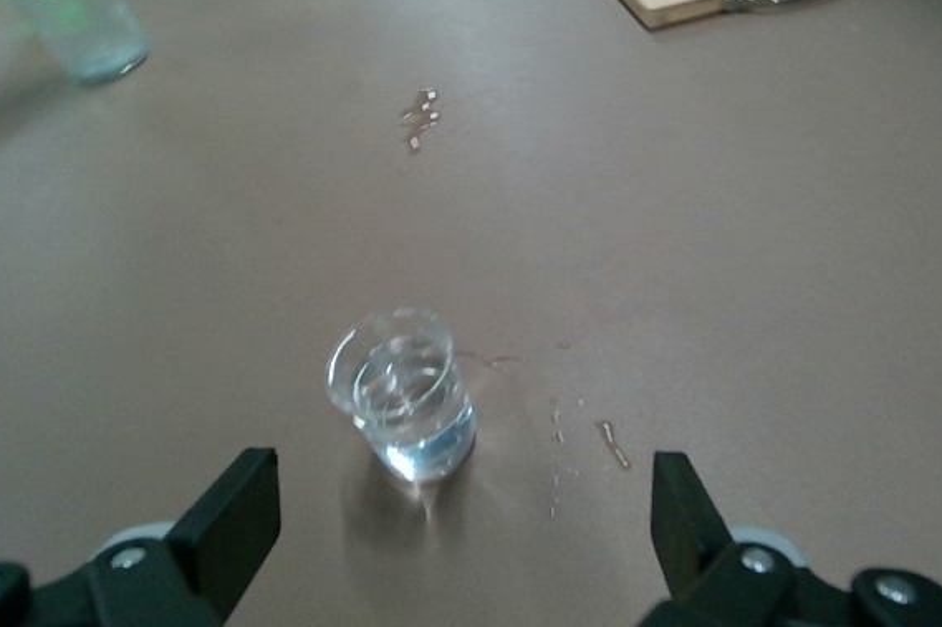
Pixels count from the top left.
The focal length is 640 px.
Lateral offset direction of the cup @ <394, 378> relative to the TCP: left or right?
Pretty sure it's left.
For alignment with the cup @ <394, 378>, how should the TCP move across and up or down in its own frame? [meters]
Go 0.042 meters to the left and 0.020 meters down.
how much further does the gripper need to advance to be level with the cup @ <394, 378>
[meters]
About 0.123 meters, forward only.
